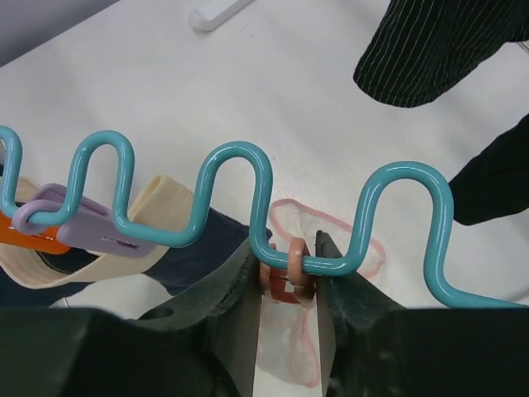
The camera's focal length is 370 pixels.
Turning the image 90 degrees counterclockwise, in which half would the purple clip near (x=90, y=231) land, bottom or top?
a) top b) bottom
b)
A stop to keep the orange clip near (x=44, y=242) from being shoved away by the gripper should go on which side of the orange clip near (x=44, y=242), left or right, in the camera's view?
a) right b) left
b)
